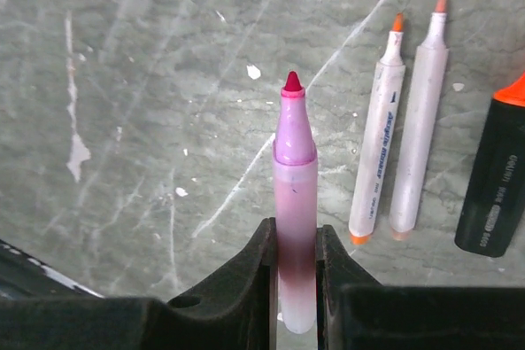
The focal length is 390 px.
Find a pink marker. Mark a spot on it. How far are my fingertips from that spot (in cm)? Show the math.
Where the fingertips would meet: at (302, 234), depth ≈ 14.9 cm
Pink marker: at (293, 148), depth ≈ 11.5 cm
Forward = object depth − fingertip depth = 11.5 − 14.9 = -3.4 cm
Right of the fingertips ≈ -0.1 cm
Down from the fingertips ≈ -3.0 cm
Straight-line distance = √(forward² + right² + down²) = √((-3.4)² + (-0.1)² + (-3.0)²) = 4.5 cm
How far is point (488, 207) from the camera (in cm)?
17.0
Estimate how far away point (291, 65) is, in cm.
18.5
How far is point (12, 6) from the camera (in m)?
0.224
